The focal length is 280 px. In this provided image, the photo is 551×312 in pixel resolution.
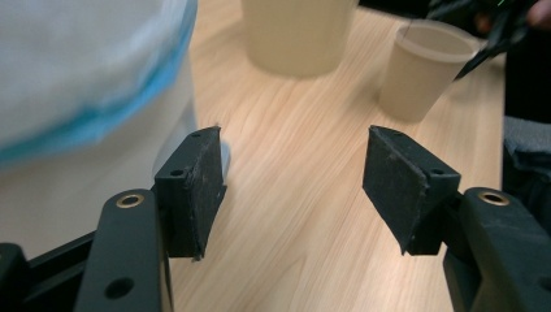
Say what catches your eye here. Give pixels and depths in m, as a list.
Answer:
- blue-edged liner bag (83,72): 0.086 m
- large beige container (299,33): 0.308 m
- small paper cup (426,69): 0.260 m
- white bin (78,161): 0.112 m

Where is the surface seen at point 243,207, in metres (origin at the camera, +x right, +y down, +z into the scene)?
(-0.024, 0.042, 0.226)

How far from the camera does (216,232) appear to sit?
0.21 meters

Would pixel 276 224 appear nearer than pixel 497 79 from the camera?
Yes

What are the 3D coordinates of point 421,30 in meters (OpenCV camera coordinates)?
(0.157, -0.133, 0.297)

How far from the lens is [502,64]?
1.409 ft

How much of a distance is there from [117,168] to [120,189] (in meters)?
0.01

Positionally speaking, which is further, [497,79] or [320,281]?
[497,79]

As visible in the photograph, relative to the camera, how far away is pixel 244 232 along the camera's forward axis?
0.21 meters

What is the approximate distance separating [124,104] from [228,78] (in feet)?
0.82

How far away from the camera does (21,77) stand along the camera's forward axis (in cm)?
7.4

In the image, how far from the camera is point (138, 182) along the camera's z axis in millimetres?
151

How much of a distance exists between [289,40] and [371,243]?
9.02 inches

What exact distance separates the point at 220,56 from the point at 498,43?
32.9cm

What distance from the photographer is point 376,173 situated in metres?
0.10

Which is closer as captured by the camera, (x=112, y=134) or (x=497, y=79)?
(x=112, y=134)

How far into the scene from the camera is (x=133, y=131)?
0.13 metres

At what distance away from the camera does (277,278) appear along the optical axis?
0.19 m
